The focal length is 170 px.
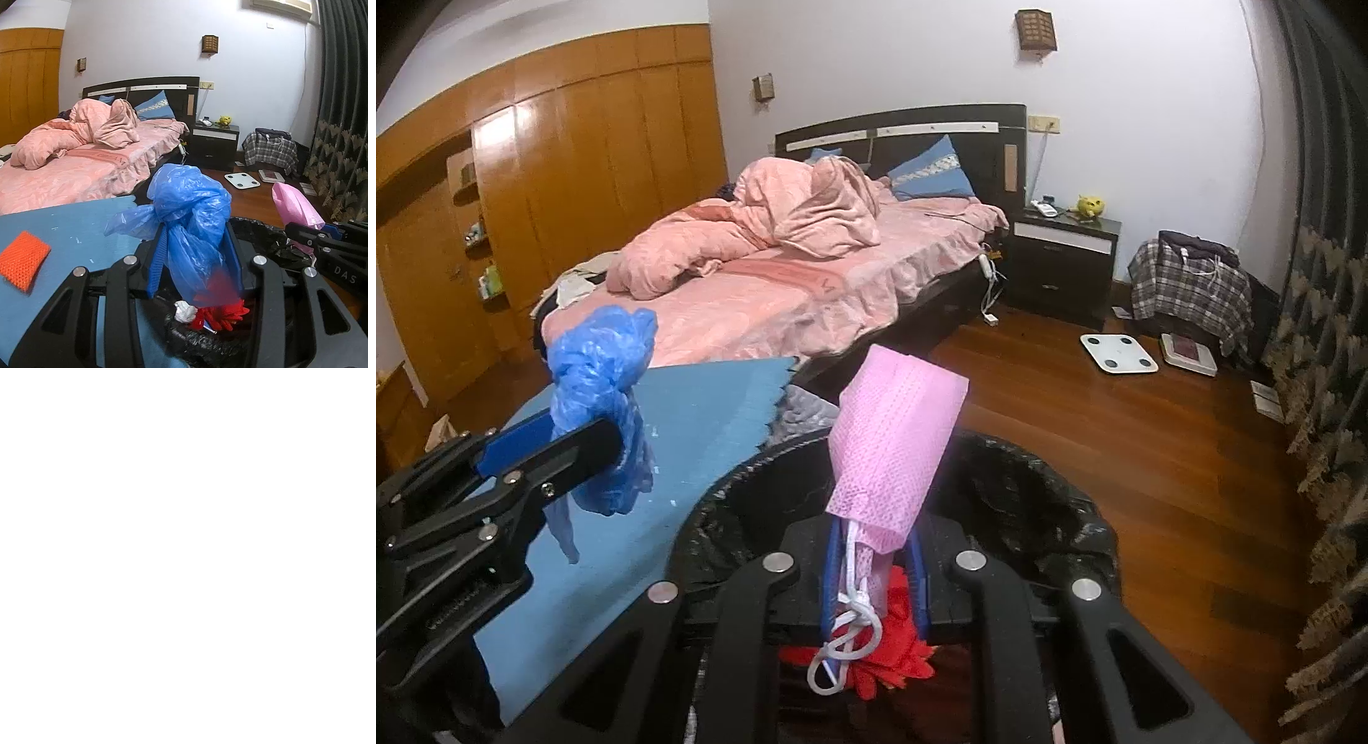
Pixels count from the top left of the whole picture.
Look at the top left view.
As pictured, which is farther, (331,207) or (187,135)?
(187,135)

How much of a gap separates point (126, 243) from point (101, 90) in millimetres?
2695

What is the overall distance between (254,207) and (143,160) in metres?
0.924

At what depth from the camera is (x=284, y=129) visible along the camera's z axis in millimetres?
1789

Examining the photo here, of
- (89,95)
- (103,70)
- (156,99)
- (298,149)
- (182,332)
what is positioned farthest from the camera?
(89,95)

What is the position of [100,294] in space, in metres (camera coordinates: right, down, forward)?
(-0.038, 0.049, 0.060)

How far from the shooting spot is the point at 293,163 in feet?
5.546

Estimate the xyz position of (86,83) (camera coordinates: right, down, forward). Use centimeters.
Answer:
(-166.9, -167.7, 224.2)

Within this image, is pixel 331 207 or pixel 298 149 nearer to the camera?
pixel 331 207

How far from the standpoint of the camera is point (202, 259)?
0.099 meters

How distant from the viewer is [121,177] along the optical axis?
3.050ft

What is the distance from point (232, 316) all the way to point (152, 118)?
6.290 feet

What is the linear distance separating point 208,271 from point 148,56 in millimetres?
2538

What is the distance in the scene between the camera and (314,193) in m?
1.486

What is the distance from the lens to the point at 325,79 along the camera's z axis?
3.548 feet

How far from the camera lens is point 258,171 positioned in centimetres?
184.6

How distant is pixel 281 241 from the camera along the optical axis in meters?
0.338
